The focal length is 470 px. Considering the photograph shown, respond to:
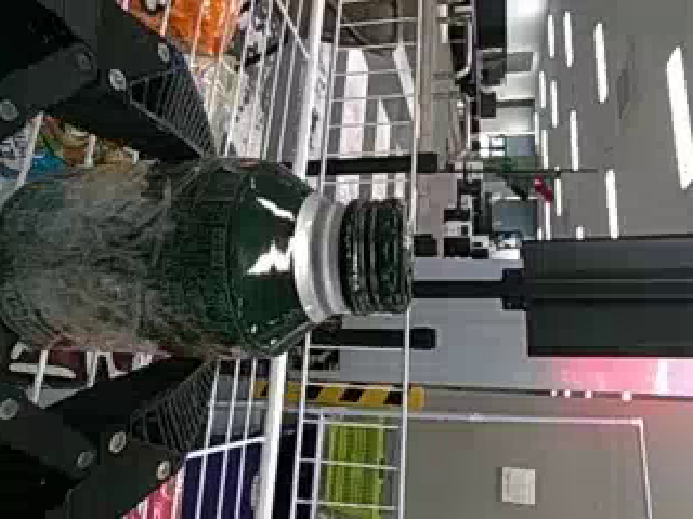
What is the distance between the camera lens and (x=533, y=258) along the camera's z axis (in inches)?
49.58

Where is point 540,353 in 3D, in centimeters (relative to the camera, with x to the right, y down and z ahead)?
(53.1, 25.8, 123.9)

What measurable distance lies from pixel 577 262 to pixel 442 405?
87.1cm

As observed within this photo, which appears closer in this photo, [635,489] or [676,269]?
[676,269]

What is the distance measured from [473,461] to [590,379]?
0.558 metres

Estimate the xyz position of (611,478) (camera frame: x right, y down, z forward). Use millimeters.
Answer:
(911, 757, 1525)

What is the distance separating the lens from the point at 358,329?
5.001 ft

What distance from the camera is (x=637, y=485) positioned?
1495 millimetres

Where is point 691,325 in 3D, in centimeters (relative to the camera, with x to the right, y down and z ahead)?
(88.4, 17.0, 111.9)

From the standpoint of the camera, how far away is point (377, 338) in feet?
4.904

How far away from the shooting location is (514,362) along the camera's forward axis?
1813 millimetres

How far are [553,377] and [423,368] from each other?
51.1 cm

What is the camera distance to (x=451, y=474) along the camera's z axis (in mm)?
1688

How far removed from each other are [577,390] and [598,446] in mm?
223

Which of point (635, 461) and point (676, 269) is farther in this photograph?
point (635, 461)

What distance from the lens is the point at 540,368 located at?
1.784 meters

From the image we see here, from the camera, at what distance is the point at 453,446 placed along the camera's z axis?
67.62 inches

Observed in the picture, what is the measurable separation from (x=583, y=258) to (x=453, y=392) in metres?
0.835

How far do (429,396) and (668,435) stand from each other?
860mm

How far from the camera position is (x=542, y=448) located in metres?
1.623
